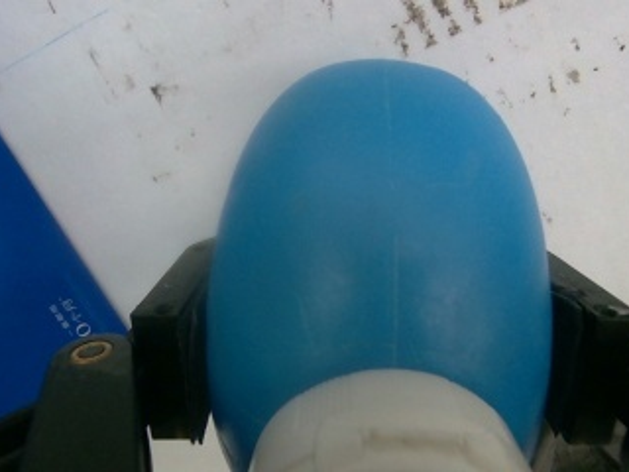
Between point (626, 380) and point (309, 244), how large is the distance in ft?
0.190

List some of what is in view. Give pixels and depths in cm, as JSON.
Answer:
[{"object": "bottle", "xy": [378, 236], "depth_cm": 6.9}]

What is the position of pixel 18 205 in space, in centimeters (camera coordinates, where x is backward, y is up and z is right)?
(-20.7, 1.5, -14.4)

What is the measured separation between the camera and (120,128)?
210 millimetres

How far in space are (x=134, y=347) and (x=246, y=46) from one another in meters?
0.164

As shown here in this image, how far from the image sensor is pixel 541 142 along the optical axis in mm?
205

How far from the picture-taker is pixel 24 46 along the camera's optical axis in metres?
0.199

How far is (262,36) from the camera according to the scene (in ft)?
0.637

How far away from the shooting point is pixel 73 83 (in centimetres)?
20.4

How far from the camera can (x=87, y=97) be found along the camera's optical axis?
0.206m

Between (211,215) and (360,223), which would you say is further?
(211,215)

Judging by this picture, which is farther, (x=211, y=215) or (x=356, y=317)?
(x=211, y=215)

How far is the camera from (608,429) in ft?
0.237

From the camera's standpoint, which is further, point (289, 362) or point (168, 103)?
point (168, 103)

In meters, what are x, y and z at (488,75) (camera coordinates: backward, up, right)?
(-0.196, 0.075, 0.081)

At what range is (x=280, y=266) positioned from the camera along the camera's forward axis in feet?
0.233

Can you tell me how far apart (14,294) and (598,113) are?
11.14 inches

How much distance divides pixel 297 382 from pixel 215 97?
170 mm
